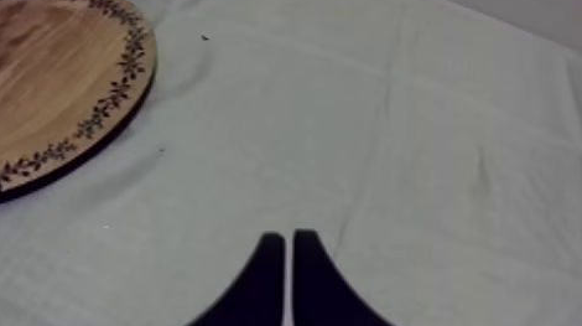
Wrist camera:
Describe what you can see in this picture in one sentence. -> A round wooden board with a dark leafy pattern around its rim sits at the upper left on a pale, creased cloth, with my two dark gripper fingertips at the bottom.
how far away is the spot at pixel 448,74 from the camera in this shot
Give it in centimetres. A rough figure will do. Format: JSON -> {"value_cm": 46}
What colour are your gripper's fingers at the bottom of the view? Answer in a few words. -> Very dark, nearly black
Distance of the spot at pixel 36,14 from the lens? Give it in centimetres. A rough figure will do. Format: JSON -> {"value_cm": 40}
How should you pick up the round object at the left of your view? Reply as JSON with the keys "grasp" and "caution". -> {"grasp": "Close the fingers on its rim, with one finger above and one below if there is room underneath", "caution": "Lift slowly and keep it level, since holding a flat disc at one edge can make it tip, and avoid pinching the cloth"}
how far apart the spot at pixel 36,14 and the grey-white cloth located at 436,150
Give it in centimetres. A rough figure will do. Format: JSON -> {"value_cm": 39}
